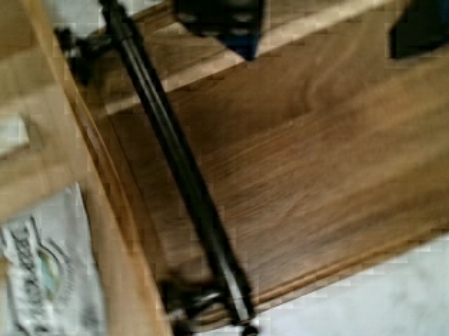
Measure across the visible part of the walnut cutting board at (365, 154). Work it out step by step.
Actual size ≈ 22.2 cm
Opposite edges: (315, 34), (405, 249)
Size in the image = √((405 − 315)² + (249 − 34)²) = 233 px
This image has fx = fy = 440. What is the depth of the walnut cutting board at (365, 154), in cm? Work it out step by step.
Distance = focal length × actual size / size in the image = 440 × 22.2 / 233 = 41.9 cm
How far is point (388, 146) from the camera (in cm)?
41.4
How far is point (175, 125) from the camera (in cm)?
35.0
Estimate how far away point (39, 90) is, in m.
0.41
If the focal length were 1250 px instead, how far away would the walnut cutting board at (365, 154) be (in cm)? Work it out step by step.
Distance = focal length × actual size / size in the image = 1250 × 22.2 / 233 = 119.1 cm
